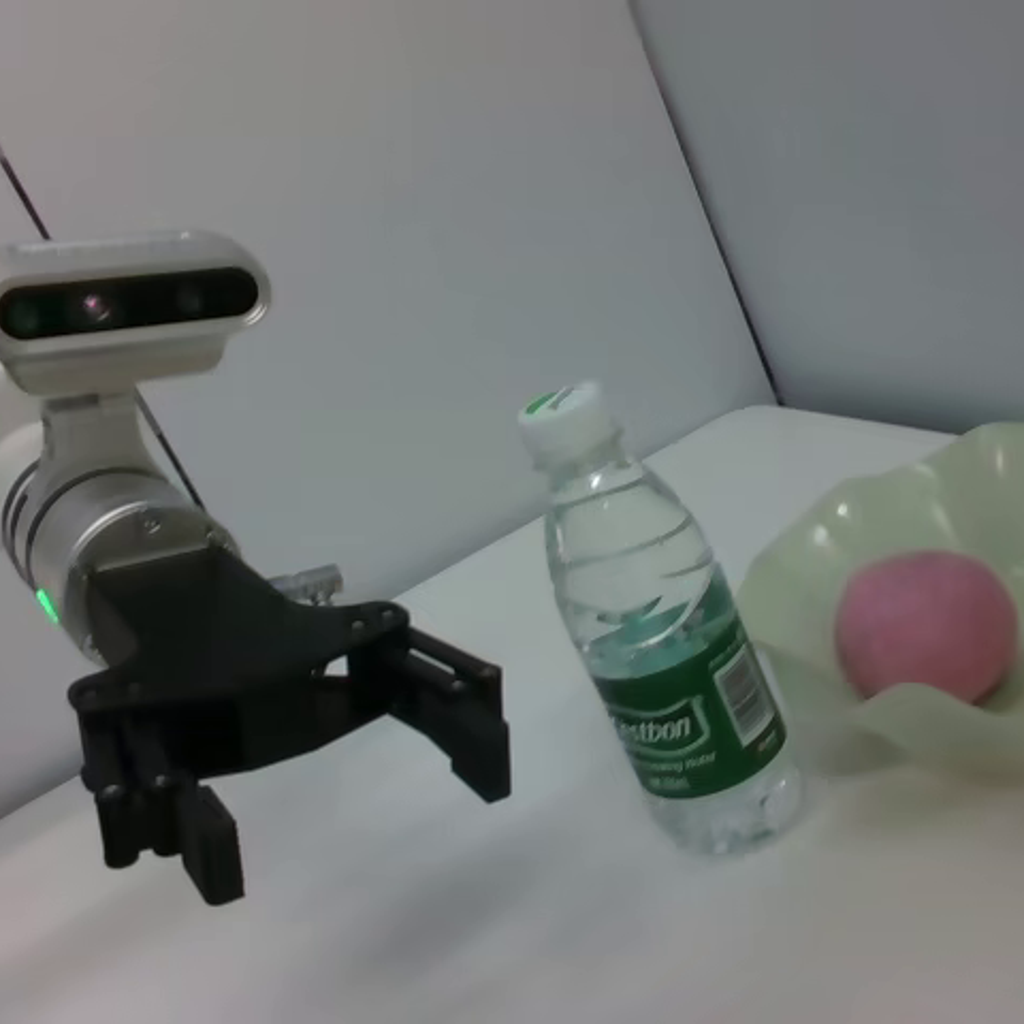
To find the peach in the image after spotting the bottle at (666, 638), should I look right or left?
right
Seen through the back of a slide of this image, which side holds the peach, right or left?
left
Would swinging the camera left bring the bottle at (666, 638) closer to the middle of the image?
no
